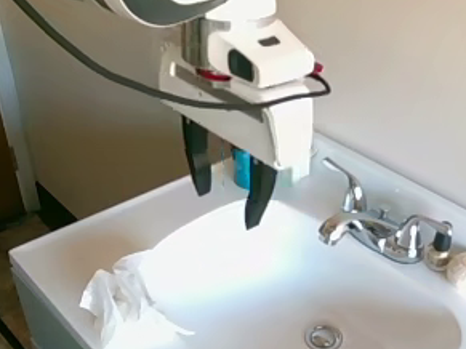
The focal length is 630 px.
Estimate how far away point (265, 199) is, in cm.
64.3
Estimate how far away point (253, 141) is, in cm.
58.9
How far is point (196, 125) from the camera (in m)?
0.666
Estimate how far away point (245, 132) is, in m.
0.593
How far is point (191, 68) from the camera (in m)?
0.624
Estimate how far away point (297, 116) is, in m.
0.557
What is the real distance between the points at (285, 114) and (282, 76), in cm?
3.3
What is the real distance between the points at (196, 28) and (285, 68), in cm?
8.9
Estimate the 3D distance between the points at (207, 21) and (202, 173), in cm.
20.0
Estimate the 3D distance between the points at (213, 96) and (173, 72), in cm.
6.8
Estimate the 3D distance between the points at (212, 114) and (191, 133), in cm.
6.4
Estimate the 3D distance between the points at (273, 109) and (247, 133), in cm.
5.8
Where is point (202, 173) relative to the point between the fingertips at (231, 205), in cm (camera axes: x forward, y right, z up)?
0.6, -3.2, 3.5
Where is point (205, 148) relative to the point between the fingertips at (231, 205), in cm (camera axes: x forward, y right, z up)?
-0.7, -2.7, 6.3
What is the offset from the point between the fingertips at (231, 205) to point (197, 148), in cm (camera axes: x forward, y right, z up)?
-1.2, -3.5, 6.2
